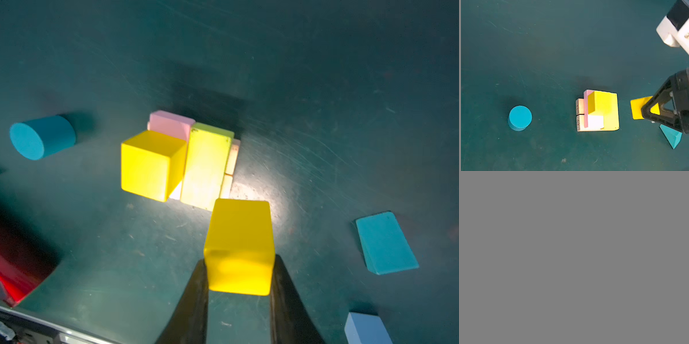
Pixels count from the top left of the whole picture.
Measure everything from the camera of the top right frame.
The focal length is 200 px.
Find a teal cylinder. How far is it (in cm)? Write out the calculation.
Location: (519, 117)
Edge pixels: (511, 110), (527, 126)
Apparent size = √((527 − 511)² + (126 − 110)²) = 23 px
True size ≈ 3.0 cm
Depth = focal length × true size ÷ apparent size = 200 × 3.0 ÷ 23 = 26.1 cm
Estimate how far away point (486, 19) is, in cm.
31.3
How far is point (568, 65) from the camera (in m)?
0.362
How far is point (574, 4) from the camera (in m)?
0.393
